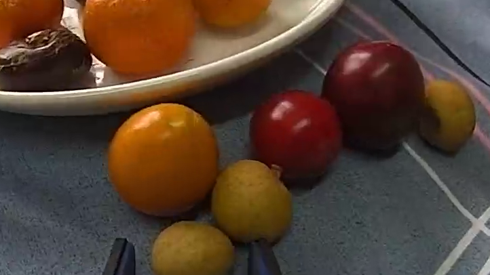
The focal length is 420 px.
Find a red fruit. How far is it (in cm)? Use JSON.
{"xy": [296, 134], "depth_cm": 12.8}
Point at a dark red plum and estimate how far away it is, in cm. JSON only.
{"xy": [374, 94], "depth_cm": 12.9}
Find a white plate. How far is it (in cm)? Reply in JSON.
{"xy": [331, 1], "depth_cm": 15.3}
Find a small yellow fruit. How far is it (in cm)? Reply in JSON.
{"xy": [193, 259], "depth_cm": 11.3}
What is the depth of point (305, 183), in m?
0.144
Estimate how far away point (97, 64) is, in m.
0.171
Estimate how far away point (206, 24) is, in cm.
18.7
